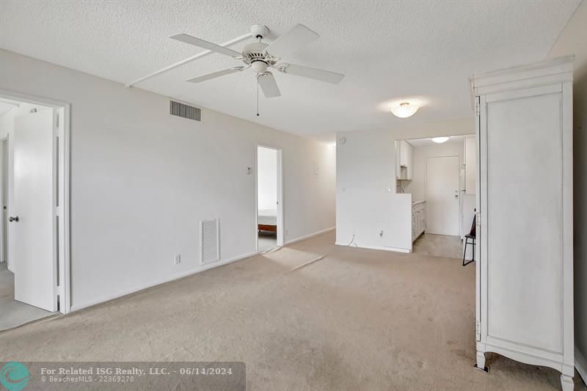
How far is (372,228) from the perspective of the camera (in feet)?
18.3

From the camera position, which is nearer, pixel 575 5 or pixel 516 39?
pixel 575 5

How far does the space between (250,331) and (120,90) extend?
2980 millimetres

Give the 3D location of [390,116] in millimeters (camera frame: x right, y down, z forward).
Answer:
(1628, -1327, 4480)

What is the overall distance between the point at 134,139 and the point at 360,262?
374cm

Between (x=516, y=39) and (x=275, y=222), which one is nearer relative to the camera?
(x=516, y=39)

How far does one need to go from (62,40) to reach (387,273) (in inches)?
174

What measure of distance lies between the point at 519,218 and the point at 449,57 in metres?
1.60

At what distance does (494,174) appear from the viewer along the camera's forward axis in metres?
1.79

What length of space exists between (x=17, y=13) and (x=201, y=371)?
276cm

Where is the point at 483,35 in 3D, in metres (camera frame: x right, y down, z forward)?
(1.49, -1.25, 2.10)

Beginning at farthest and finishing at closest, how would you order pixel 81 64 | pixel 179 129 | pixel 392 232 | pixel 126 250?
pixel 392 232 → pixel 179 129 → pixel 126 250 → pixel 81 64

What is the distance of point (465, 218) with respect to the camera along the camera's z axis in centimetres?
487

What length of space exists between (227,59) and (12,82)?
1.89m

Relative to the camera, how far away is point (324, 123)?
5031 mm

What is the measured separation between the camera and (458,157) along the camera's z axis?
668 centimetres

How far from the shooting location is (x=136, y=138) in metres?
3.22

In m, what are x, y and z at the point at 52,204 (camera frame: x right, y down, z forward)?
(-2.42, 0.09, 2.68)

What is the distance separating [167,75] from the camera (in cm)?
287

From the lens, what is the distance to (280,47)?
168 centimetres

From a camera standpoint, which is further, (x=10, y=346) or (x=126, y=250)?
(x=126, y=250)

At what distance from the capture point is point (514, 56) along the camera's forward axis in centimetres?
244

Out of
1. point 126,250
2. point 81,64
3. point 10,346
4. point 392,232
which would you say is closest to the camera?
point 10,346
